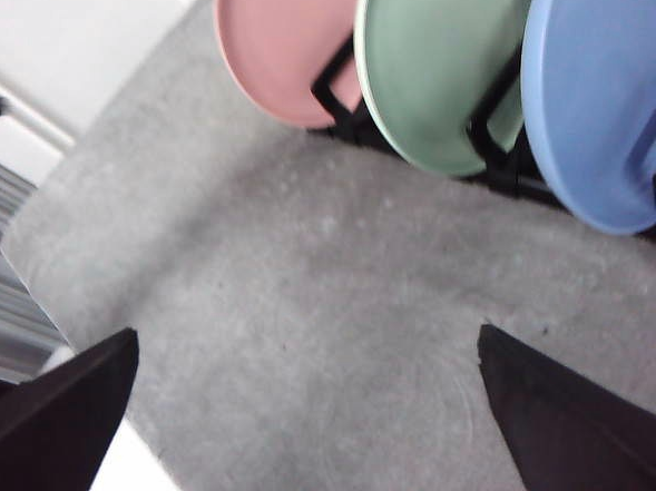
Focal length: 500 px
Q1. If I want the fingers aimed exactly at the green plate @ 444,57, how do I shift them without going forward? [centimeters]
A1. The gripper is lined up with the green plate @ 444,57 once it moves 10 cm to the right and 5 cm up.

Q2. What's the camera depth reading for the pink plate @ 276,35? [centimeters]
A2. The camera sees the pink plate @ 276,35 at a depth of 48 cm.

Q3. Relative to the gripper, how far over to the left or right is the blue plate @ 600,91? [centimeters]
A3. The sideways correction needed to align the end effector with the blue plate @ 600,91 is 17 cm to the right.

Q4. camera to the green plate @ 444,57 distance pls
[centimeters]
A4. Relative to the camera, the green plate @ 444,57 sits at a depth of 37 cm.

Q5. How far is the pink plate @ 276,35 displaced sideways from the gripper fingers? [centimeters]
A5. The side-to-side move that centers the gripper on the pink plate @ 276,35 is 3 cm to the left.

Q6. wrist view, how much up or down to line the jaws with the pink plate @ 276,35? [centimeters]
A6. The gripper's vertical error to the pink plate @ 276,35, expressed in its own frame, is 7 cm up.

Q7. Robot self-check: advance 8.8 cm in gripper direction; still short of the blue plate @ 600,91?
A7. Yep.

